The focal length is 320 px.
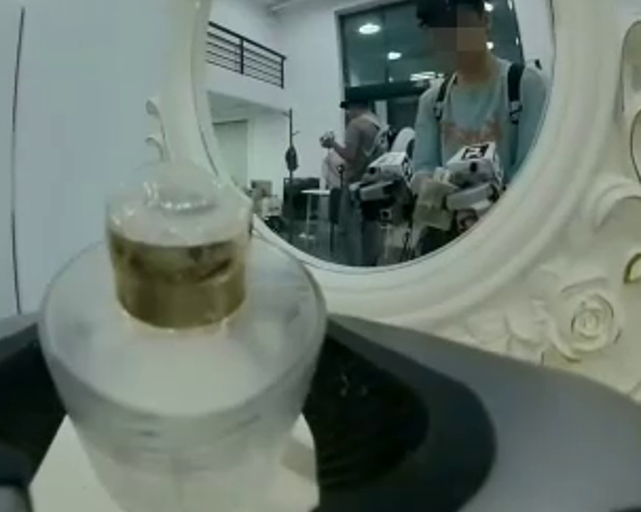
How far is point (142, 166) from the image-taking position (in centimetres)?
48.6

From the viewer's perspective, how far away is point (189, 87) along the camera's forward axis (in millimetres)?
403

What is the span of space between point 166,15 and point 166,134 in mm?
202

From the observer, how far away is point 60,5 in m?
0.564

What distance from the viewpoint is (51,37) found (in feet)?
2.049

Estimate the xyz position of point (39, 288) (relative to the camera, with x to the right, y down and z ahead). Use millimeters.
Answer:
(-1052, 212, 963)

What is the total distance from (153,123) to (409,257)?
1.335ft

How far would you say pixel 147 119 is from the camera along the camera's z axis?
1.513 ft

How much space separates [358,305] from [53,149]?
0.971m

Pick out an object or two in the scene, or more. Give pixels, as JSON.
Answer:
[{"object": "small container", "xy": [185, 379]}]

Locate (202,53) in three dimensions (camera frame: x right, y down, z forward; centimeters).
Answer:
(-16.1, -30.3, 39.7)

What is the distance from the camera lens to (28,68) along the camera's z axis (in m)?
0.757

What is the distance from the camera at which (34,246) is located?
3.030 feet

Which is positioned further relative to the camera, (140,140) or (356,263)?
(140,140)

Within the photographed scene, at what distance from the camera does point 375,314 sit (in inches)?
13.41

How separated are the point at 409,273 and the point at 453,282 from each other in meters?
0.043
